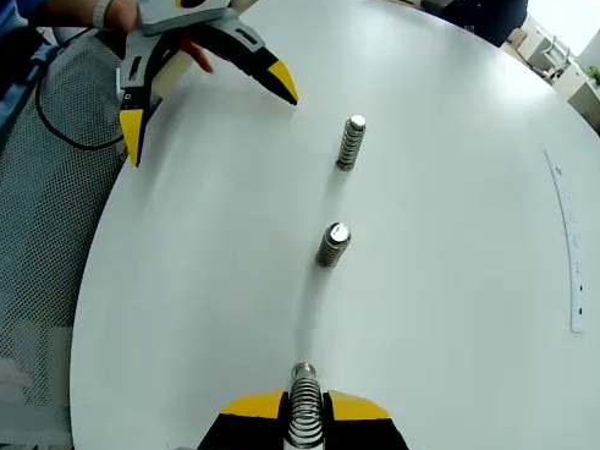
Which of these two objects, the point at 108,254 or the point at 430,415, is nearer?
the point at 430,415

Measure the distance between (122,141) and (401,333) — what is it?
0.362 meters

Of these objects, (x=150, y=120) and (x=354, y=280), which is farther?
(x=150, y=120)

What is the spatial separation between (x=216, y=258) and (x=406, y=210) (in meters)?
0.165

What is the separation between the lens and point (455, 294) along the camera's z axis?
0.190 metres

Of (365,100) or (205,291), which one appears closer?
(205,291)

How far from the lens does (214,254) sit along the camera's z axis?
0.196 metres

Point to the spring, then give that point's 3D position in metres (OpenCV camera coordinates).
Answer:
[304, 404], at (0.002, 0.073, 0.089)

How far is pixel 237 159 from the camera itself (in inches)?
9.09

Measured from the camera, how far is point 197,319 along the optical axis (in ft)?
0.581

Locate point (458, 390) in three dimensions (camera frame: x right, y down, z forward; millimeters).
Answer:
(139, 135, 158)

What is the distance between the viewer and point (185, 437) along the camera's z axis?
5.47 inches

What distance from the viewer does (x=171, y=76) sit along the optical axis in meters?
0.288

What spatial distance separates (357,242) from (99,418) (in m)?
0.292

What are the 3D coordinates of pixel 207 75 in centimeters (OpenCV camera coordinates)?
(-11.9, -20.3, 28.6)

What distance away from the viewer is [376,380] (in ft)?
0.536

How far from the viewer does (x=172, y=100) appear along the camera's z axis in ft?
0.877

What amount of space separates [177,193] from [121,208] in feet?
0.212
